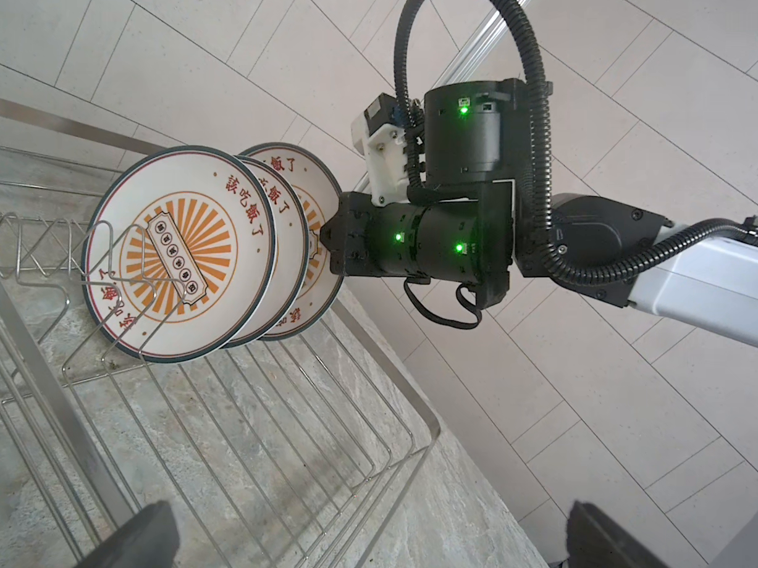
In image terms, the vertical direction the plate @ column 176, row 262 must move to reach the dish rack @ column 280, row 437 is down.
In the image, the sideways direction away from the plate @ column 176, row 262 for the gripper is right.
In the image, the sideways direction toward the dish rack @ column 280, row 437 for the gripper is left.
